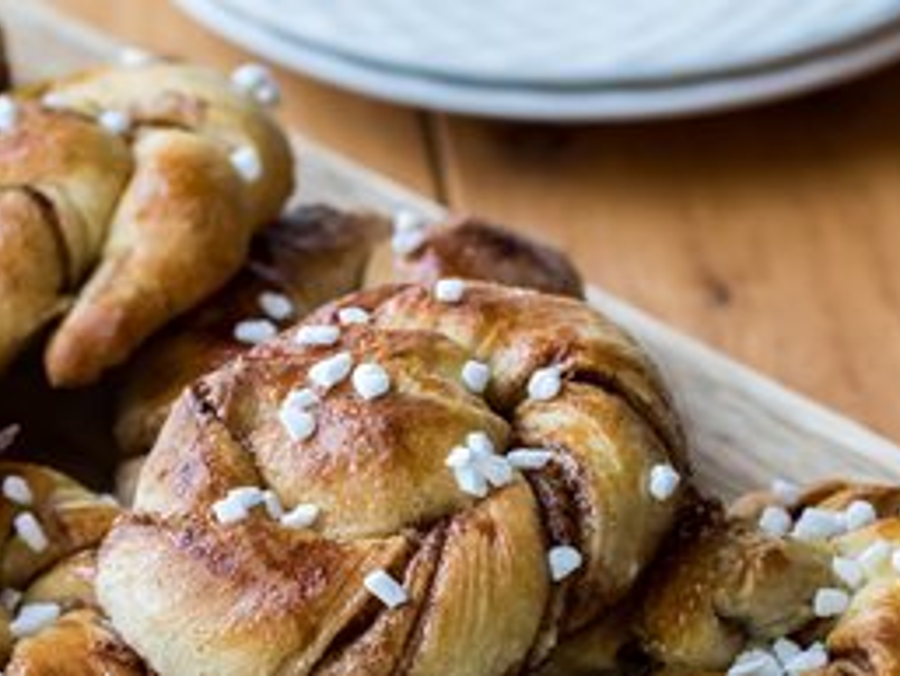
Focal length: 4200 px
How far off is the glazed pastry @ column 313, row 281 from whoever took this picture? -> ~74.8 centimetres
